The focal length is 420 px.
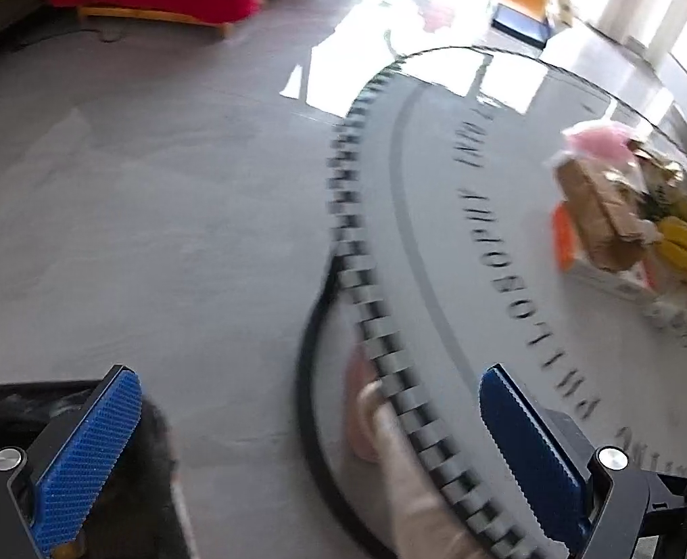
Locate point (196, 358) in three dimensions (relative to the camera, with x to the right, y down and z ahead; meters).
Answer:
(-0.237, 0.130, 0.641)

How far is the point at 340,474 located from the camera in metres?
0.58

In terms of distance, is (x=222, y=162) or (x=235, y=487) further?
(x=222, y=162)

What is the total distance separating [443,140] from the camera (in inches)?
14.91

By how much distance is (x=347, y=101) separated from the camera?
112.0cm

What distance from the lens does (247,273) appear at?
74.8cm

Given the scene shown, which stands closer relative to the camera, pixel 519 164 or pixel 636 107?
pixel 519 164

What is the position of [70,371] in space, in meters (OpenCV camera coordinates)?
(-0.449, 0.157, 0.574)

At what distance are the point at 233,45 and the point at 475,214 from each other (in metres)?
1.25

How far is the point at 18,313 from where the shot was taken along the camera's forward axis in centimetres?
59.8

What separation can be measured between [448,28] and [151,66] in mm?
1372

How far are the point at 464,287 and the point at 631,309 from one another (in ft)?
0.60

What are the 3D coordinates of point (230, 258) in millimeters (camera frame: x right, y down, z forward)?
(-211, -40, 759)

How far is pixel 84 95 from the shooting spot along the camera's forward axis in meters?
0.95

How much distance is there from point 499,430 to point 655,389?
0.29 m

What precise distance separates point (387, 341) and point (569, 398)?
5.44 inches

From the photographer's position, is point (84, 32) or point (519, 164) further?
point (84, 32)

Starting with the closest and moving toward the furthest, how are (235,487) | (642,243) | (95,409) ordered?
(95,409) → (642,243) → (235,487)

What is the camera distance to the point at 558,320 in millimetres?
286

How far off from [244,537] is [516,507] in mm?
453

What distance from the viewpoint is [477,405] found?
236mm

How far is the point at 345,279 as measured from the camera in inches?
10.49

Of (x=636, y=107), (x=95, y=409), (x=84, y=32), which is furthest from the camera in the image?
(x=636, y=107)
